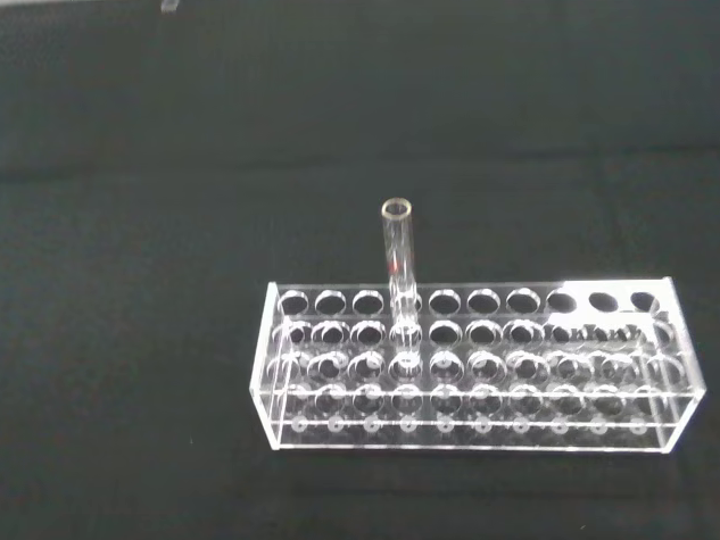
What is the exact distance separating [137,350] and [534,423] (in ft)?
0.947

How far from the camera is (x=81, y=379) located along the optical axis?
0.506 meters

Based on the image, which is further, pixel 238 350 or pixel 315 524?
pixel 238 350

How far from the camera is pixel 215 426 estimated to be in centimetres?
47.1

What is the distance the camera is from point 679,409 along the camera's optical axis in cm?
39.8

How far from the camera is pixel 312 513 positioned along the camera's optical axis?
42.6cm

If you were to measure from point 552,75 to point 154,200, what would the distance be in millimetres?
407

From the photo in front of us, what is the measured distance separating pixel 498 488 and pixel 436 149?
0.326 meters

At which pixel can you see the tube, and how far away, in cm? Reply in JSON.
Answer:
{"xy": [399, 271], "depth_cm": 40.7}

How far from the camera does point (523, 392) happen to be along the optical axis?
41.8 cm

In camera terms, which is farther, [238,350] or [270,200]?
[270,200]

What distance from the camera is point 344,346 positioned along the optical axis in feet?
1.441

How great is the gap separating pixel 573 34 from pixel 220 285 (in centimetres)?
47.0

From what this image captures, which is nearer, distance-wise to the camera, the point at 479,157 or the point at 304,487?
the point at 304,487

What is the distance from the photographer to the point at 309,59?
29.69 inches

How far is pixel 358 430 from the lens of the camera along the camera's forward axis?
0.455 m

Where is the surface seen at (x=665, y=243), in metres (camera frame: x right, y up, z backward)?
(0.238, 0.020, -0.545)

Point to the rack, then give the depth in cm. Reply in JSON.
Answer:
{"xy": [473, 365], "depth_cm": 42.7}

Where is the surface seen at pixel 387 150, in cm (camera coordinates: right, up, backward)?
(2.5, 11.2, -64.7)
